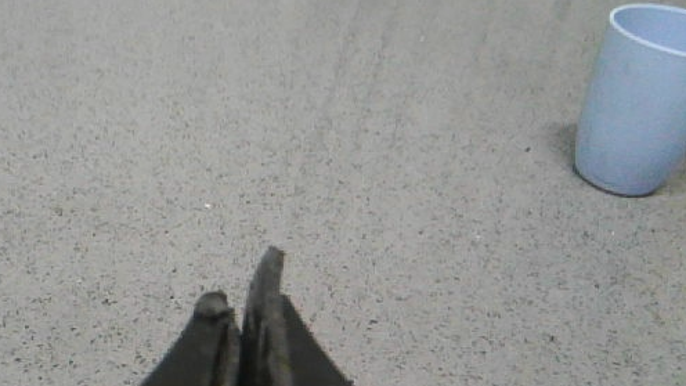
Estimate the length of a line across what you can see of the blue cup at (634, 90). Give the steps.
True size ≈ 12.3 cm
Opposite edges: (634, 4), (634, 195)
Apparent size = 195 - 4 = 191 px
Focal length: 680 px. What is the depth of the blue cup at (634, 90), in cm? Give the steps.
Depth = focal length × true size / apparent size = 680 × 12.3 / 191 = 43.8 cm
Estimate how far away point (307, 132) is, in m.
0.501
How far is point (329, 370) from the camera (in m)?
0.092
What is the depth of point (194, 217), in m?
0.412
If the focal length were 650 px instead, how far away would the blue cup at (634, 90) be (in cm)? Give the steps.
Depth = focal length × true size / apparent size = 650 × 12.3 / 191 = 41.9 cm
